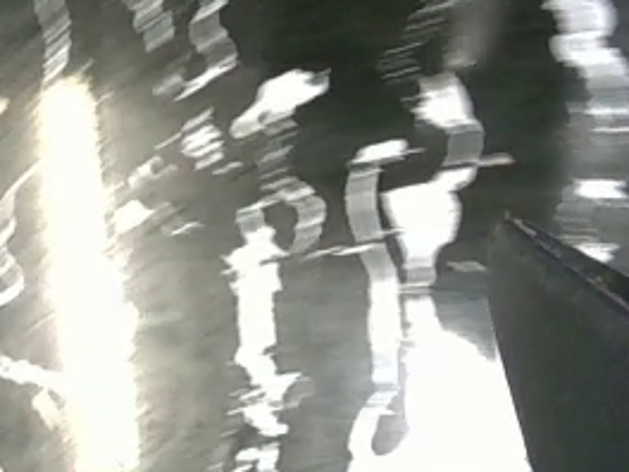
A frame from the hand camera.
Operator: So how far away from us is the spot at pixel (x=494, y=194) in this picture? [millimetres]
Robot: Relative to the camera, the spot at pixel (x=494, y=194) sits at a depth of 247 millimetres.
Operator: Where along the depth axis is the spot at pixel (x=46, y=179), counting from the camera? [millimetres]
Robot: The distance between the lens and the spot at pixel (x=46, y=179) is 256 millimetres.
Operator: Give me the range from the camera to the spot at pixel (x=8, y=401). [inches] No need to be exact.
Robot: The spot at pixel (x=8, y=401) is at a depth of 11 inches.
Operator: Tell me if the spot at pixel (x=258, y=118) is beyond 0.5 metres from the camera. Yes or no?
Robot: No
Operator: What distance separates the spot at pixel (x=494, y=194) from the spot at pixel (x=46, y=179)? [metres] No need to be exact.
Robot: Taking depth into account, the spot at pixel (x=494, y=194) and the spot at pixel (x=46, y=179) are 0.12 metres apart.
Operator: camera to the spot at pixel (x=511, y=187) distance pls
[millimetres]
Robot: From the lens, the spot at pixel (x=511, y=187) is about 247 millimetres away.
